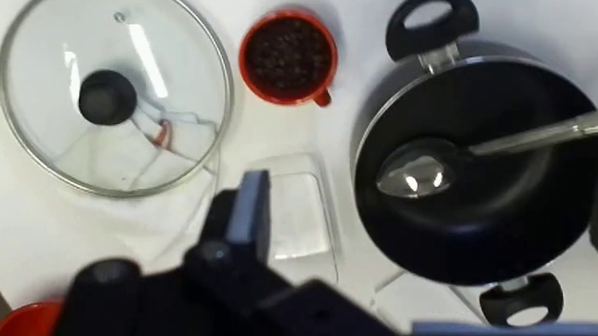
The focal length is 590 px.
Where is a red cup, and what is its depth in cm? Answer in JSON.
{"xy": [315, 93], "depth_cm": 55.7}
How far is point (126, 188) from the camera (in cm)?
67.1
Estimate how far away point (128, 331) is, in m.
0.09
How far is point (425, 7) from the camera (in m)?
0.53
